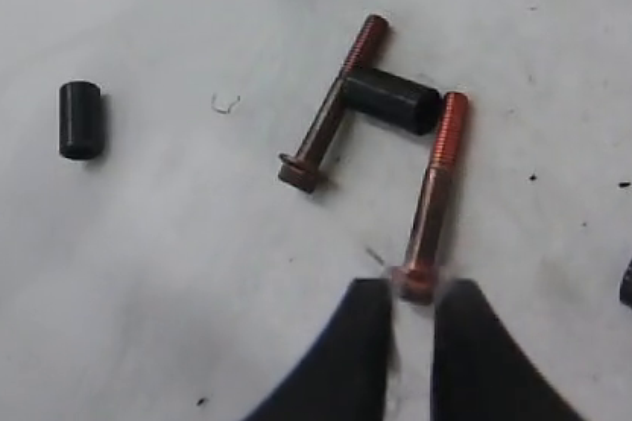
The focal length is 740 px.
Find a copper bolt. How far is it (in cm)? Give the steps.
Pixel: (417, 274)
Edge pixels: (409, 300), (457, 93)
Size in the image = √((457 - 409)² + (300 - 93)²) = 212 px
Real size ≈ 7.4 cm
Distance = focal length × real size / size in the image = 740 × 7.4 / 212 = 25.8 cm
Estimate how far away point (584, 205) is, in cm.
23.7
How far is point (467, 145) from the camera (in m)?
0.263
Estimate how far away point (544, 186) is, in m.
0.246
